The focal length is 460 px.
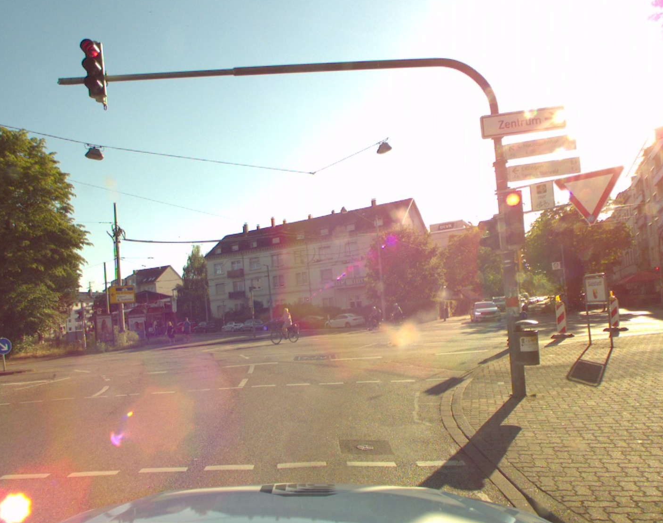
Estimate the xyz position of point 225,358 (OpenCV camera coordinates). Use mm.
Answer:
(-3636, 3248, 14913)

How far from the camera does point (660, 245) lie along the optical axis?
2100 inches

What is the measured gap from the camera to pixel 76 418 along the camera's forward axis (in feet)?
22.7

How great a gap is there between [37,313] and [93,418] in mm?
28086

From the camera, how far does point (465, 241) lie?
267 ft

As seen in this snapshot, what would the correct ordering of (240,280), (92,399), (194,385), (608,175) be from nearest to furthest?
(608,175) < (92,399) < (194,385) < (240,280)

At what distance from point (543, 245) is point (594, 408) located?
39.3 m

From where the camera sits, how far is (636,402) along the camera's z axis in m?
6.06

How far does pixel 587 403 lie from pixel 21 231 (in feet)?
108

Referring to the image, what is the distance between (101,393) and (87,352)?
23.2 metres

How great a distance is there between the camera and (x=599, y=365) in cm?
893

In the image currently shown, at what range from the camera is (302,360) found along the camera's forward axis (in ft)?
43.1

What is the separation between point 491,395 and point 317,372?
4.33m

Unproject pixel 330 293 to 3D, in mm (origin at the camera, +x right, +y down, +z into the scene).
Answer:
(-532, 5052, 70341)

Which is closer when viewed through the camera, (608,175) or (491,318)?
(608,175)

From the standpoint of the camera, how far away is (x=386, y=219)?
68160 mm

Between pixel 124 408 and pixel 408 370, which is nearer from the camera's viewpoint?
pixel 124 408

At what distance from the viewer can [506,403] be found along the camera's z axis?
671 centimetres

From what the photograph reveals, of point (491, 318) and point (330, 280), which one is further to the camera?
point (330, 280)

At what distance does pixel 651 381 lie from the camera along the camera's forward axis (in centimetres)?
722

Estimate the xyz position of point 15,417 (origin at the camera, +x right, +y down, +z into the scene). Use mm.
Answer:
(-5480, 2645, 7196)

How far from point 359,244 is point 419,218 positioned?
42.2 ft

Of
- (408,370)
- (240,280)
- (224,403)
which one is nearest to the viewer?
(224,403)
